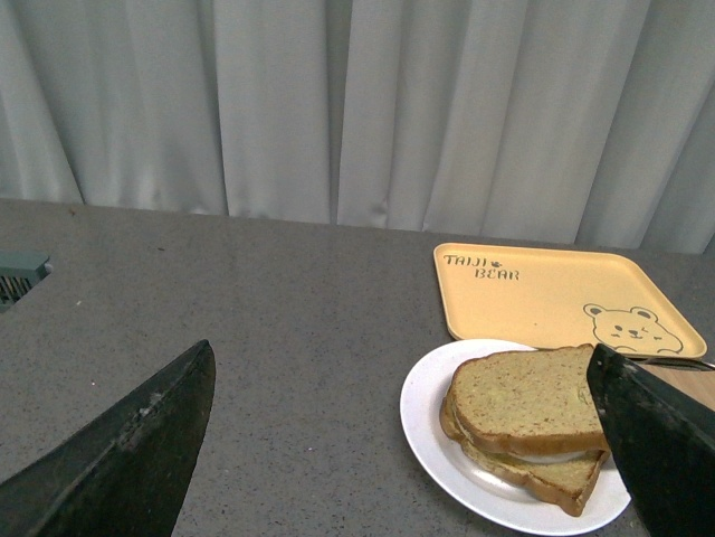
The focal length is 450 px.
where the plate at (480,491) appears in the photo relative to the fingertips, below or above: Below
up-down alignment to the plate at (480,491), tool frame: Down 0.25 m
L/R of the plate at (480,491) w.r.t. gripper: Right
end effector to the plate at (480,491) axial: 0.13 m
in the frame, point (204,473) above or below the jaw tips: Below
